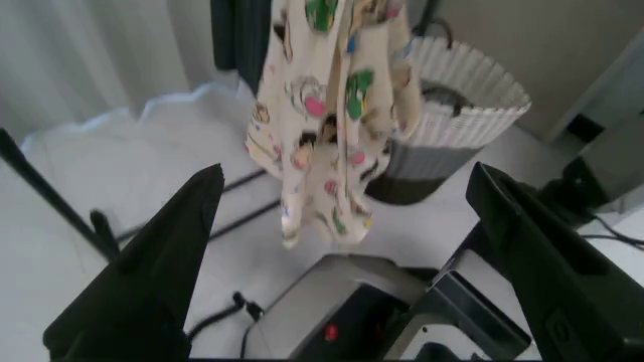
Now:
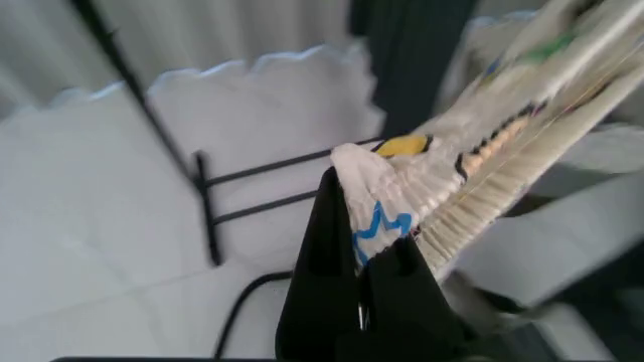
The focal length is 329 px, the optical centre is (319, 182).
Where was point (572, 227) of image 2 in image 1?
[460, 201]
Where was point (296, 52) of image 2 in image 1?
[186, 93]
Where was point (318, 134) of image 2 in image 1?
[225, 167]
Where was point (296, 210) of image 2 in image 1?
[219, 246]
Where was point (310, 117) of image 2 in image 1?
[213, 152]
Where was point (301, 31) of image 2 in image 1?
[186, 71]
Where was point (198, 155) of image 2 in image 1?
[95, 214]
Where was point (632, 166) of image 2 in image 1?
[486, 140]
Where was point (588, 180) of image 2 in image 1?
[460, 158]
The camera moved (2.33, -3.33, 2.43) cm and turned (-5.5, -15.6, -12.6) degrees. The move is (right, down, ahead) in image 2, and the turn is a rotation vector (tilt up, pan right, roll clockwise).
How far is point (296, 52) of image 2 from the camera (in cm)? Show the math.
Same point in image 1: (186, 93)
Lens distortion: small
Without the rotation = (186, 93) rotated by (5.5, 15.6, 12.6) degrees = (304, 48)
Parallax in x = 304 − 296 = 8 px, too small to triangulate
Depth by eye ≈ 141.0 cm
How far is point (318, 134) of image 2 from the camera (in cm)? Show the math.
Same point in image 1: (225, 167)
Lens distortion: small
Without the rotation = (225, 167) rotated by (5.5, 15.6, 12.6) degrees = (325, 126)
Parallax in y = 126 − 134 = -8 px, too small to triangulate
Depth by eye ≈ 119.9 cm
